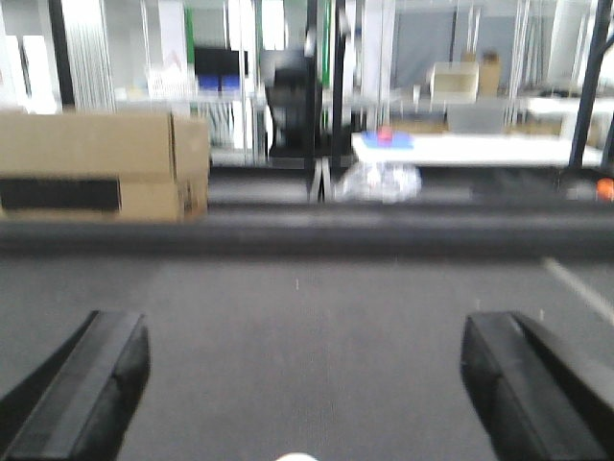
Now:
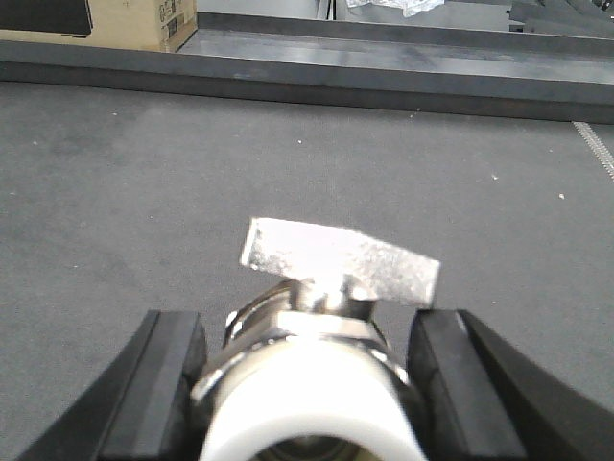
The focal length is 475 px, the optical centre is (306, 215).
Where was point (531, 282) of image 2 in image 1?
hidden
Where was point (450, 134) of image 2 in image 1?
[431, 272]
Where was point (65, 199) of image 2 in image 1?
hidden
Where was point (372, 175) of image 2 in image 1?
[364, 305]
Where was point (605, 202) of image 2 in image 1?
[581, 315]
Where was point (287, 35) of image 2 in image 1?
[283, 212]
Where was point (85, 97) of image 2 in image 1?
[108, 263]
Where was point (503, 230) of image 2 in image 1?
hidden
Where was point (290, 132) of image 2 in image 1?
[288, 277]
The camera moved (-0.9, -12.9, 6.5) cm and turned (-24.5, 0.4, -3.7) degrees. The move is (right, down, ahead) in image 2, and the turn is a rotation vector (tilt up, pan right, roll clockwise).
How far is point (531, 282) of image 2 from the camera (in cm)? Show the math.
Match in image 1: hidden, so can't triangulate
Depth by eye: about 59.3 cm
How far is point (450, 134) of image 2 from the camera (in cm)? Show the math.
Match in image 1: (431, 272)
Lens distortion: small
Corrected for the turn = (431, 272) rotated by (24.5, -0.4, 3.7) degrees = (435, 72)
Parallax in y = 72 - 134 = -62 px
Pixels from centre = 72 - 215 = -143 px
Depth = (focal length * move down - pixels from centre * move ahead) / parallax = (475 * (-12.9) - (-143) * 6.5) / (-62) = (-6127.5 - (-929.5)) / (-62) = -5198 / (-62) = 83.8 cm
